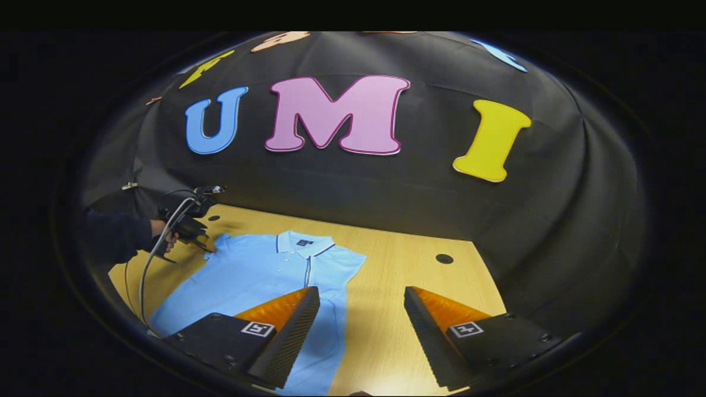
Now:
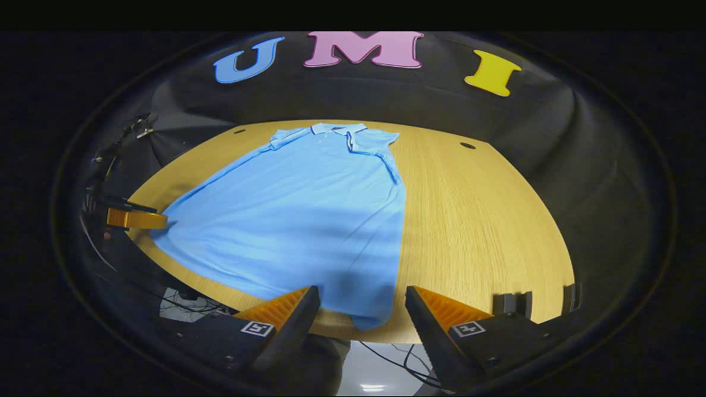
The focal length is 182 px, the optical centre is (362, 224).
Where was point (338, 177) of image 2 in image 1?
hidden
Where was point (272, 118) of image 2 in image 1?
[248, 204]
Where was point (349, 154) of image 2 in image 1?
hidden
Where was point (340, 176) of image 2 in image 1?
hidden
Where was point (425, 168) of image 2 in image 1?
[379, 318]
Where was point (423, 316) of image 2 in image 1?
on the gripper
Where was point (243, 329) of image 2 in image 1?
on the gripper
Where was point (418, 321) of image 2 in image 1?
on the gripper
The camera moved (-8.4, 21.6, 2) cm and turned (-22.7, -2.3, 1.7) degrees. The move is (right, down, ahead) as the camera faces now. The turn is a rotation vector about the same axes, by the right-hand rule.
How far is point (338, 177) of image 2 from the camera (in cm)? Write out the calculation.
Same point in image 1: hidden, so can't triangulate
Estimated depth ≈ 31.1 cm
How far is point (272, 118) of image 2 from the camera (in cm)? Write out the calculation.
Same point in image 1: (248, 204)
Lens distortion: too large to triangulate
Estimated depth ≈ 62.8 cm
